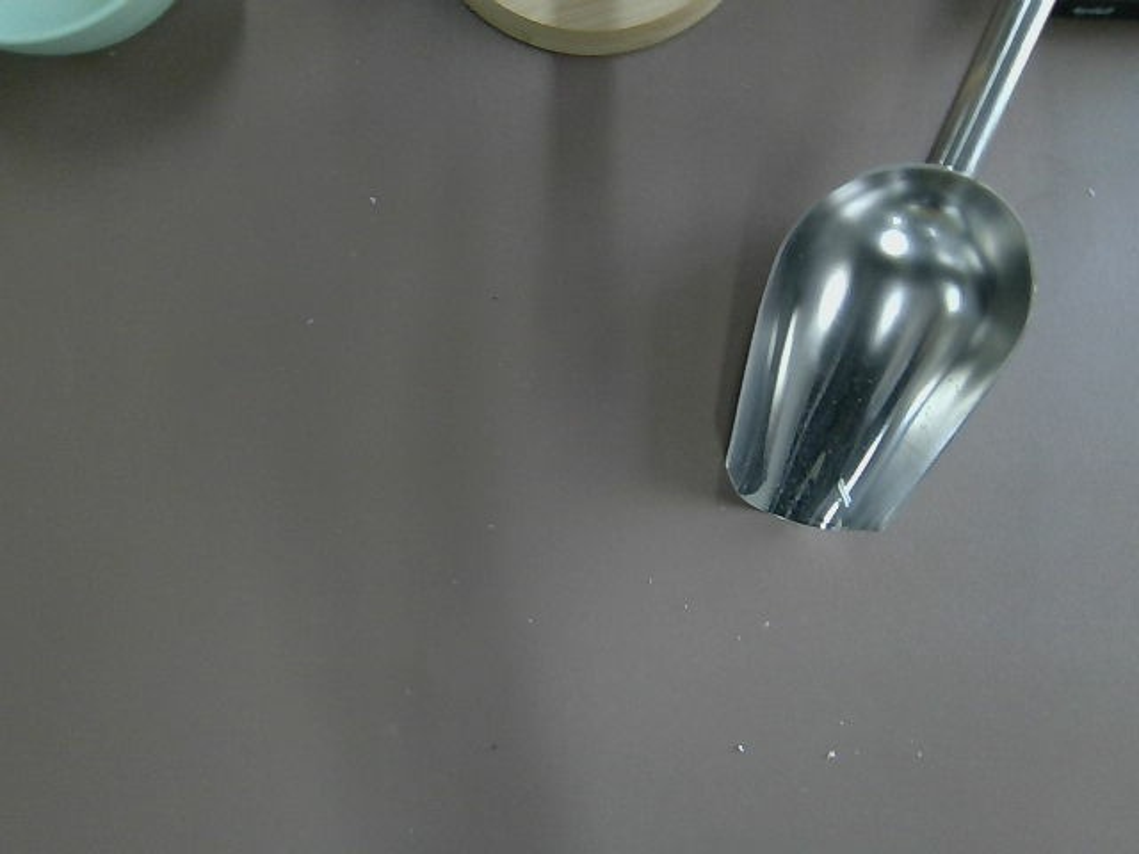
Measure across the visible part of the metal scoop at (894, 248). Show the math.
Actual span ≈ 9.0 cm
Edge pixels: (819, 203), (1024, 325)
Apparent span = √((1024 - 819)² + (325 - 203)²) = 239 px
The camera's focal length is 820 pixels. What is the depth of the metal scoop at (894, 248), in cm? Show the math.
Depth = focal length · actual span / apparent span = 820 · 9.0 / 239 = 30.9 cm
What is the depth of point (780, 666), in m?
0.36
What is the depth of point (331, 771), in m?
0.36
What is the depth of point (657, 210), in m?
0.35
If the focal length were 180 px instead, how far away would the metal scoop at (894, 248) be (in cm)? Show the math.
Depth = focal length · actual span / apparent span = 180 · 9.0 / 239 = 6.8 cm
